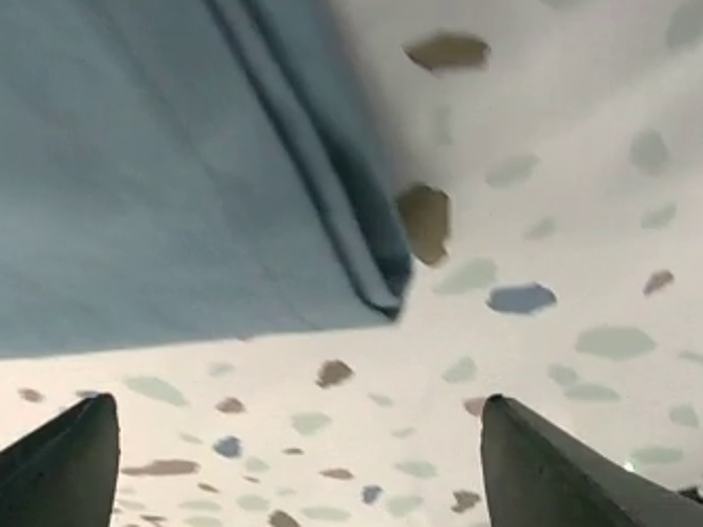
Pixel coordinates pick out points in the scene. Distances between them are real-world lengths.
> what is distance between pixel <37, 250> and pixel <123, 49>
60 millimeters
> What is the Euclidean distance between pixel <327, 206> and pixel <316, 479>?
154 millimeters
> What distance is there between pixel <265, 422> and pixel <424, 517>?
90 millimeters
